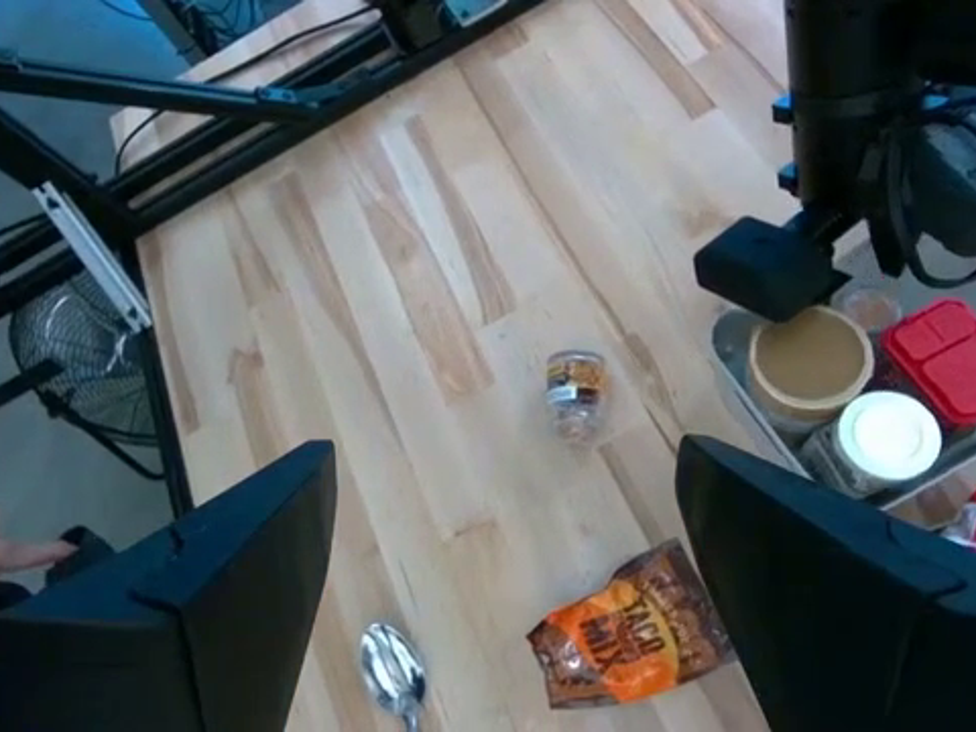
Measured from the camera, the brown snack bag located at column 631, row 641 is 16.3 inches away.
To line the gripper up with the spoon located at column 391, row 661, it should move 2.2 inches to the left and 11.5 inches down.
In the photo, the brown snack bag located at column 631, row 641 is found to the right of the gripper.
To line up on the brown snack bag located at column 631, row 641, the camera view shows the gripper should go down.
Only counting the approach direction, the spoon located at column 391, row 661 is forward of the fingertip plane by 9.9 inches.
